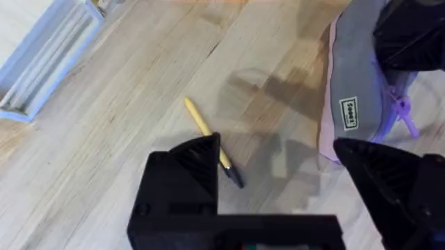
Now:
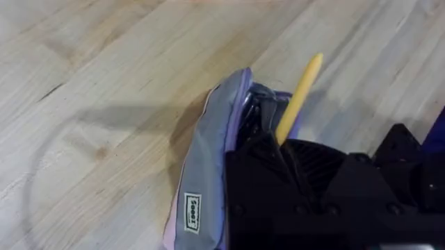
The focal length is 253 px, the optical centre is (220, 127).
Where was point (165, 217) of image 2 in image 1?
[315, 132]
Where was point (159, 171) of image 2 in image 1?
[302, 96]
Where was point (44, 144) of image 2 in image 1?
[216, 87]
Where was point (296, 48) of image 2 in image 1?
out of view
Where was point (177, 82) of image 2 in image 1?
[300, 24]
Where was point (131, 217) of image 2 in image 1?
[288, 134]
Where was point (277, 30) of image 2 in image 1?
out of view
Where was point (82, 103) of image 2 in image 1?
[234, 54]
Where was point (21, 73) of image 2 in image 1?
[192, 40]
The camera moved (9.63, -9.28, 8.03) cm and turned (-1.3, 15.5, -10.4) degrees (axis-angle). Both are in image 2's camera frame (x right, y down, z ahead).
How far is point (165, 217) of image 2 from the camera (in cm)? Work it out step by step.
Same point in image 1: (315, 132)
Lens distortion: small
Without the rotation = (315, 132) rotated by (1.3, -15.5, 10.4) degrees = (241, 136)
Shift in y = 136 - 217 = -81 px
Pixels from centre = 136 - 127 = 9 px
Depth = (focal length × move down - pixels from centre × move ahead) / shift = (253 × (-9.28) - 9 × 8.03) / (-81) = (-2347.84 - 72.27) / (-81) = -2420.11 / (-81) = 29.9 cm
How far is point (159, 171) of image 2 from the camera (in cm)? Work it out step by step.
Same point in image 1: (302, 96)
Lens distortion: small
Without the rotation = (302, 96) rotated by (1.3, -15.5, 10.4) degrees = (236, 100)
Shift in x = 236 - 159 = 77 px
Pixels from centre = 236 - 220 = 16 px
Depth = (focal length × move right - pixels from centre × move ahead) / shift = (253 × 9.63 - 16 × 8.03) / 77 = (2436.39 - 128.48) / 77 = 2307.91 / 77 = 30.0 cm
